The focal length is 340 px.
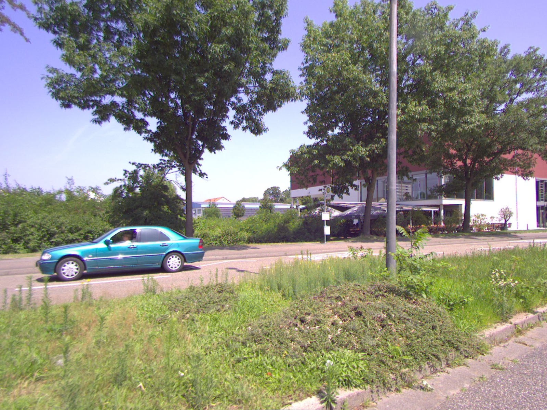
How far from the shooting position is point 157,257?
33.5 ft

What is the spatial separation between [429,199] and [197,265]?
118 feet

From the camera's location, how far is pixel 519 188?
46572mm

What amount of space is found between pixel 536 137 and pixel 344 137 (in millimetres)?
17447

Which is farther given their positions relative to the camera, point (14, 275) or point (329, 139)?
point (329, 139)

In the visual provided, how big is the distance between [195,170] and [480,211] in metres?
31.3

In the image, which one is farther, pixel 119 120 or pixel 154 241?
pixel 119 120

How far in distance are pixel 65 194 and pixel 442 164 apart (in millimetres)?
29397

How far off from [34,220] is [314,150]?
16934 mm

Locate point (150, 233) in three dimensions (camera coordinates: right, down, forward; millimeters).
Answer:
(-3793, 855, 10571)

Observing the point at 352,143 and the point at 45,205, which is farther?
the point at 45,205

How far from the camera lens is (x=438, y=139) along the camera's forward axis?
2190 cm

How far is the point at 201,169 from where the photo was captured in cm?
2055

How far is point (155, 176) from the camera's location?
2216 centimetres

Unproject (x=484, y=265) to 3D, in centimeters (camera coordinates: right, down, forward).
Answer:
(399, 110, 618)

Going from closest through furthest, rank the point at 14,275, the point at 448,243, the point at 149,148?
the point at 14,275 → the point at 149,148 → the point at 448,243

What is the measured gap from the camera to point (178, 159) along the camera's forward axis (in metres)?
17.2

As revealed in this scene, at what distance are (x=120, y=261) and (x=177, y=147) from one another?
7.93m

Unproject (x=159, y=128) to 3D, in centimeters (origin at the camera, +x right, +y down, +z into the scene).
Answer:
(-511, -331, 1535)

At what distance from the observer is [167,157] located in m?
20.2

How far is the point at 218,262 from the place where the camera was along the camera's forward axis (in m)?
11.9

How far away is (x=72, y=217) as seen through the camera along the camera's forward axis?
2150 centimetres

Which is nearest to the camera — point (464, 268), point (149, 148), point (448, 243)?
point (464, 268)
